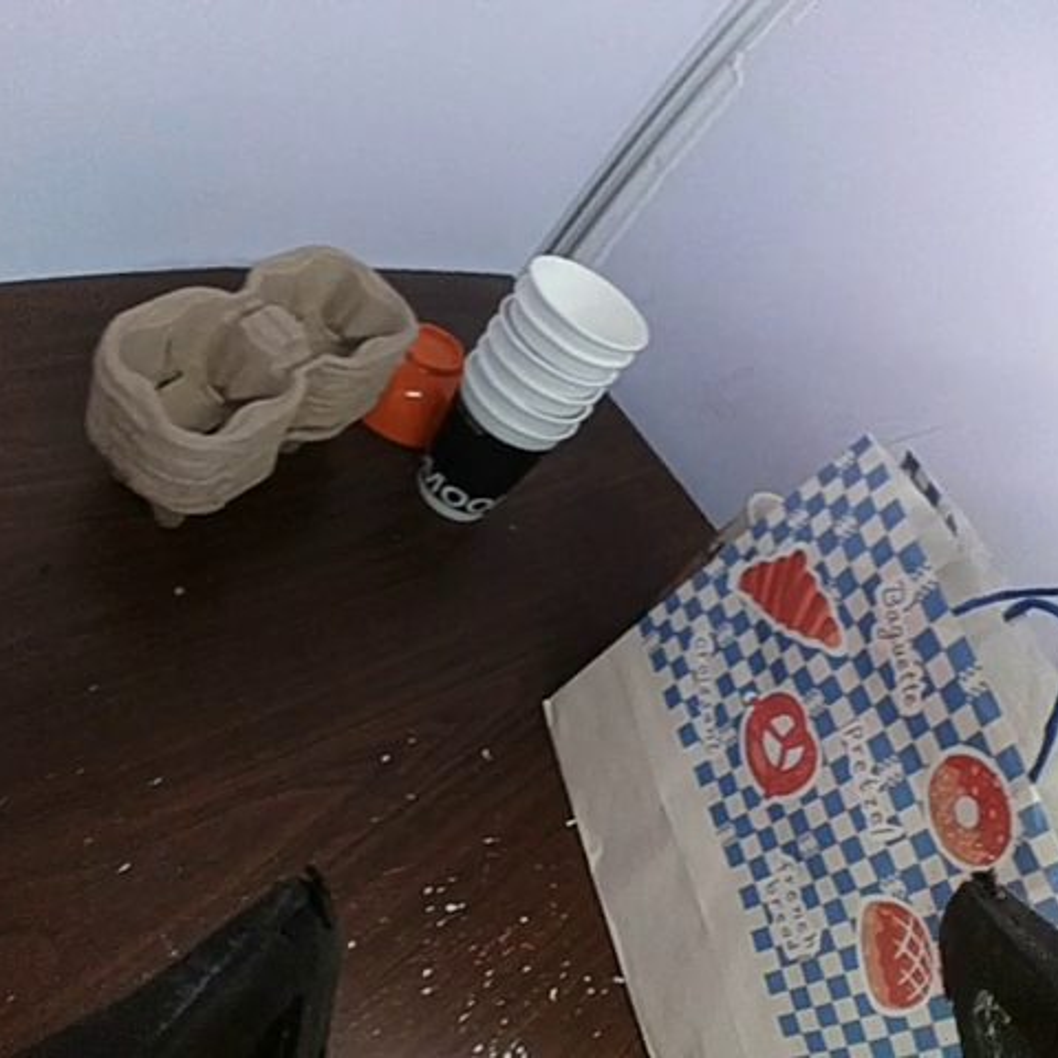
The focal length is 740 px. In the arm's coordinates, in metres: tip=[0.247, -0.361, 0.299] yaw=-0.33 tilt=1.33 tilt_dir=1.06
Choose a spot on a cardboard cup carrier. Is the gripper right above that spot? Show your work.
Cardboard cup carrier: pixel (236, 375)
Going straight down, the gripper lands at: (260, 1053)
Offset right in the image ~ -0.146 m
Offset up in the image ~ 0.311 m
Image right, in the arm's axes = (cos(yaw), sin(yaw)) = (cos(-0.33), sin(-0.33)) = (0.946, -0.324)
Image up, in the arm's axes = (-sin(yaw), cos(yaw)) = (0.324, 0.946)
Move = offset right * image right + offset up * image up = -0.146 * (0.946, -0.324) + 0.311 * (0.324, 0.946) = (-0.037, 0.342) m
New position = tip + move = (0.247, -0.361) + (-0.037, 0.342) = (0.210, -0.019) m
Distance to move = sqrt((-0.037)**2 + 0.342**2) = 0.344 m
Lined up (within 0.02 m)? 0.344 >= 0.02, so no
